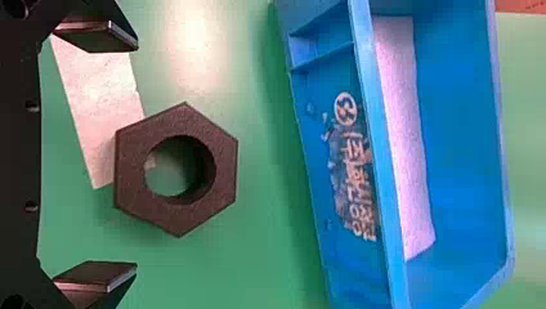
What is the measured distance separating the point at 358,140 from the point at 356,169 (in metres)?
0.029

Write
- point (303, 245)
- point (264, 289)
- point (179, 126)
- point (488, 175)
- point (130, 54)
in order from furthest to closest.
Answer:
point (488, 175) → point (303, 245) → point (264, 289) → point (130, 54) → point (179, 126)

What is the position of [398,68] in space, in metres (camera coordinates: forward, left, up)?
(0.369, -0.166, 0.118)

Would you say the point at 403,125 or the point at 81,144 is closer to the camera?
the point at 81,144

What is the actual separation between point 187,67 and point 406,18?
0.992 feet

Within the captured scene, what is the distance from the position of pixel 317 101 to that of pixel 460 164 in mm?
231

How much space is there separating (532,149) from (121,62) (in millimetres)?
826

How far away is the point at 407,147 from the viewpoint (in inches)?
15.29

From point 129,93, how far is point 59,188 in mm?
89

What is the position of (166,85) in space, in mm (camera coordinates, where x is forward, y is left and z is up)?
(242, 94, 62)

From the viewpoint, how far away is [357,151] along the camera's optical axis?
0.259 meters

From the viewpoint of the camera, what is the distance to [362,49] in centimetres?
21.1

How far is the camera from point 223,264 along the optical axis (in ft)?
0.886

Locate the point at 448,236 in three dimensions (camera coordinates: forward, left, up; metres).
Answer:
(0.406, -0.257, -0.117)

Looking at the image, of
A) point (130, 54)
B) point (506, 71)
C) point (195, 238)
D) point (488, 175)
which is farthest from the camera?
point (506, 71)

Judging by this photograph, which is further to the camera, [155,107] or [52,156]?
[155,107]

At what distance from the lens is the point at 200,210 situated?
0.678 ft

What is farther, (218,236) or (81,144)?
(218,236)

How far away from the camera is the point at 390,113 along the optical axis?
36.7 centimetres

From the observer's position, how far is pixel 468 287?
0.322 meters

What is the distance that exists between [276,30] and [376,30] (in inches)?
5.46

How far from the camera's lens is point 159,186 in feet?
0.793

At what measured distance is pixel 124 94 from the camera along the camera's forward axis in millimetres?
226
